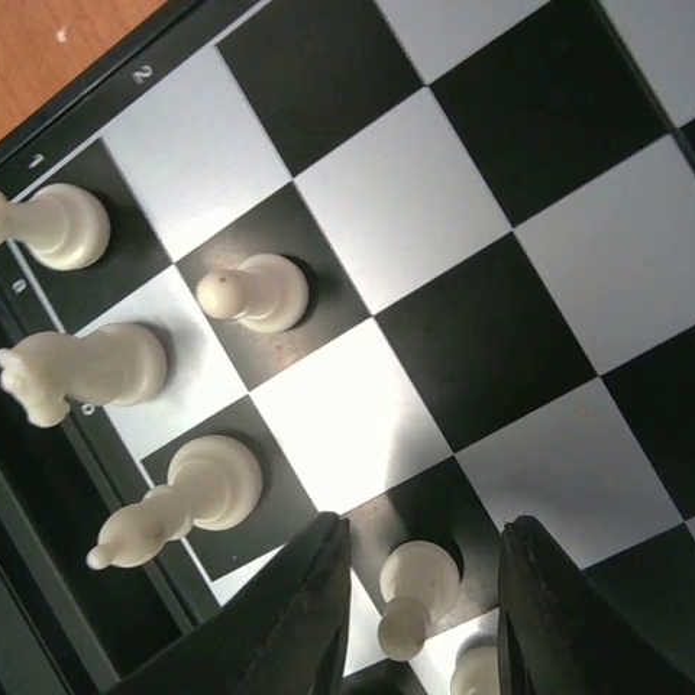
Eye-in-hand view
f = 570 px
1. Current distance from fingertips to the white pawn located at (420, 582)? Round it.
Approximately 2 cm.
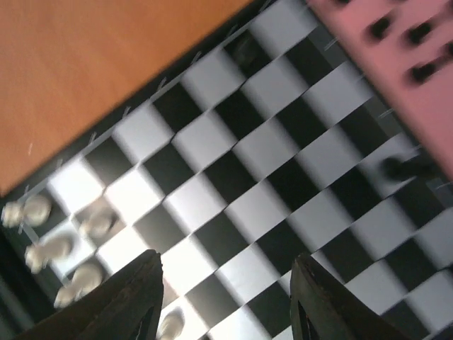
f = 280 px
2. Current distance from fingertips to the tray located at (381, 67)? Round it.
Approximately 20 cm.
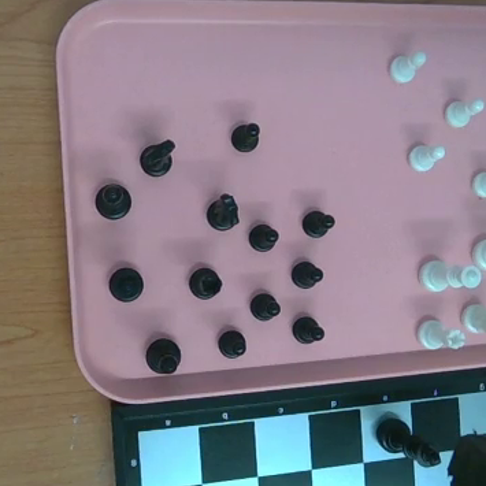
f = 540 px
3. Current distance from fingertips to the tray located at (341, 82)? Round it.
Approximately 28 cm.
